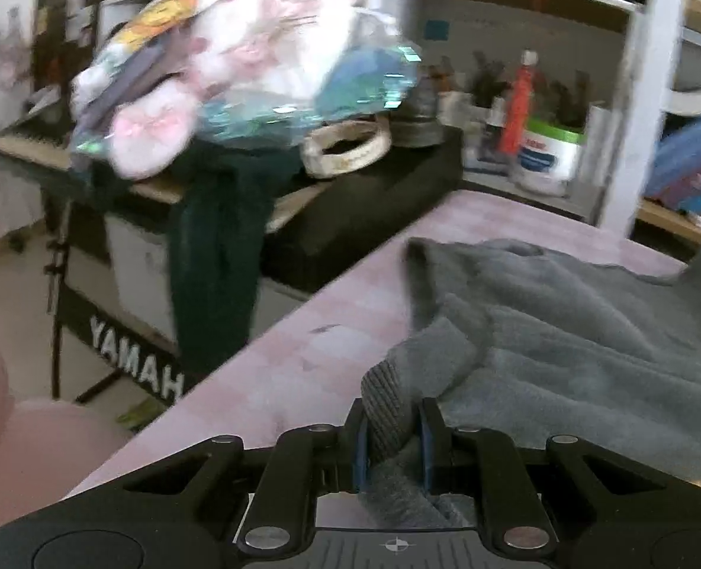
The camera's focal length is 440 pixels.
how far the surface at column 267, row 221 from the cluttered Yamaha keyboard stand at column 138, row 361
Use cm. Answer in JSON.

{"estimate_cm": 62.4}

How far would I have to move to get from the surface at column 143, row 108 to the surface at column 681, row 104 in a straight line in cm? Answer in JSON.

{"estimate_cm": 60.4}

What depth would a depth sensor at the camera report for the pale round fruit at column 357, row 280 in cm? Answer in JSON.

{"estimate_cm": null}

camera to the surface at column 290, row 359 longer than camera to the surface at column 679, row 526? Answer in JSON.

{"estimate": true}

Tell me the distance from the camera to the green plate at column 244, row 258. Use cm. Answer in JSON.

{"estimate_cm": null}

